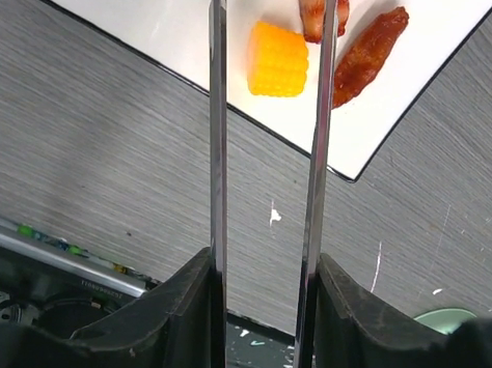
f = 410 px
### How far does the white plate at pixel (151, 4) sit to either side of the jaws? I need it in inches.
left 2.2

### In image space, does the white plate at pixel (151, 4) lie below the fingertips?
no

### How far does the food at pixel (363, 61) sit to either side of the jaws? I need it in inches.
right 2.1

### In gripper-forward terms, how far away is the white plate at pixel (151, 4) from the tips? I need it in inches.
4.8

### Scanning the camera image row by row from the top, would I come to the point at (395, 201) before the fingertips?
yes

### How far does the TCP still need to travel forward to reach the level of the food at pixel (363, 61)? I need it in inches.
4.8

